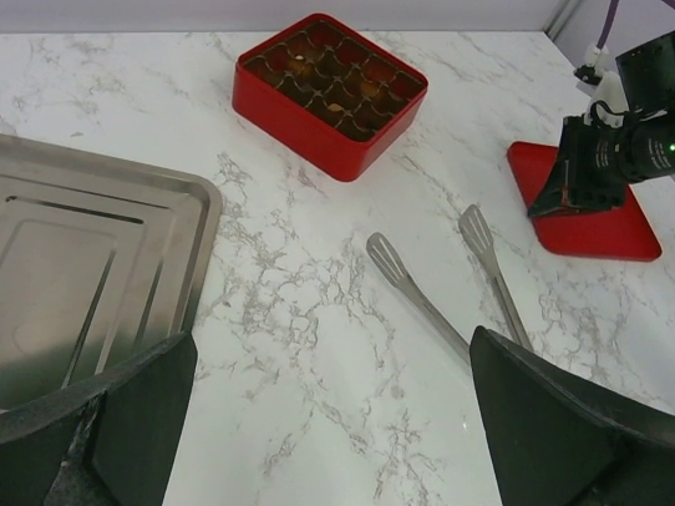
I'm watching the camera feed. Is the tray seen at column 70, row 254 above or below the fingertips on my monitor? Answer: Above.
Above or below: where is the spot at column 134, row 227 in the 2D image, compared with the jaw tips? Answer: Above.
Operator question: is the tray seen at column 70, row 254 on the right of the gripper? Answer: No.
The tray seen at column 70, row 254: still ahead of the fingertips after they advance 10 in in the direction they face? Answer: No.
